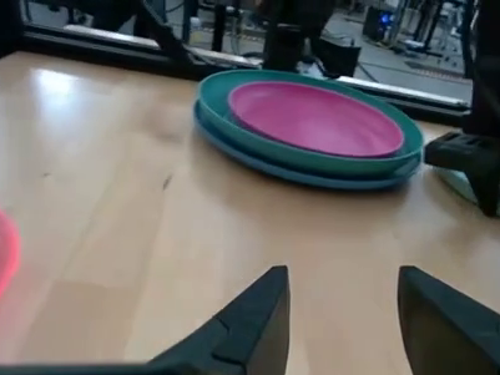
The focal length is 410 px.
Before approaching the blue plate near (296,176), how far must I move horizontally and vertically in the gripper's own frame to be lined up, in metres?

left 0.018; down 0.030

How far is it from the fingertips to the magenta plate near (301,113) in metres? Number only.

0.389

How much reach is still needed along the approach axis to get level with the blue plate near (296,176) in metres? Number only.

0.258

